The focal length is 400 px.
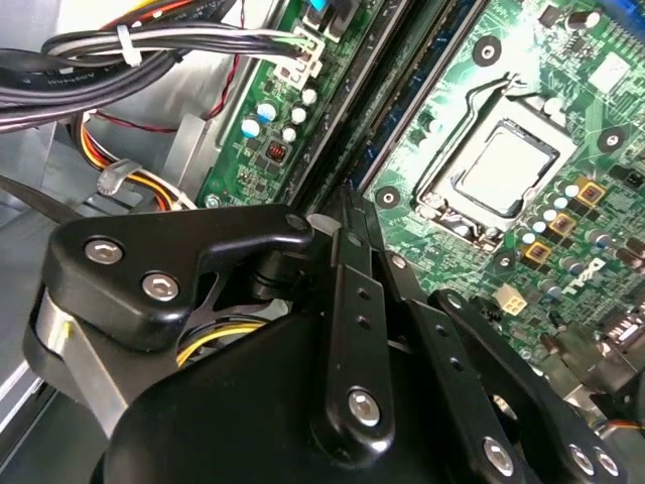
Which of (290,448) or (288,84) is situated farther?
(288,84)

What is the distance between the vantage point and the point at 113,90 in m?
0.122

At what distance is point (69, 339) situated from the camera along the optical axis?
0.240 ft

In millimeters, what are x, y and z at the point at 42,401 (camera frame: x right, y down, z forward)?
(-113, 66, 160)

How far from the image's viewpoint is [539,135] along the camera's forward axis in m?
0.177

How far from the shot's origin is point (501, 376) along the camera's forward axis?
10.3 centimetres

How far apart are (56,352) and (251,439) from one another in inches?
1.79

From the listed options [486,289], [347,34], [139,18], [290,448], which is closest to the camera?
[290,448]

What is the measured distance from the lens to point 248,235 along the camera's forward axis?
102 mm

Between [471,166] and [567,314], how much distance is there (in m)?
0.118

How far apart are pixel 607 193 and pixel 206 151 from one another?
7.81 inches

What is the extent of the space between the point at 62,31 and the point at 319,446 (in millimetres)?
204

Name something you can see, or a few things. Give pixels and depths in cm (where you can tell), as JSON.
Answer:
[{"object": "bundled cables", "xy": [151, 46]}, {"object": "CPU socket", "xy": [503, 167], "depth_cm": 18.4}, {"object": "green motherboard", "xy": [473, 96], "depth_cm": 17.3}]

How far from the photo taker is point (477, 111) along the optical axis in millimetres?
175

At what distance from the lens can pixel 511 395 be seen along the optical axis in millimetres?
100

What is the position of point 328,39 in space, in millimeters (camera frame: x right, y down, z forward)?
(3, -80, 160)

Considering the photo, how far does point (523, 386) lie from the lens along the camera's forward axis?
9.8cm

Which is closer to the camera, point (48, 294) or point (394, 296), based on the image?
point (48, 294)
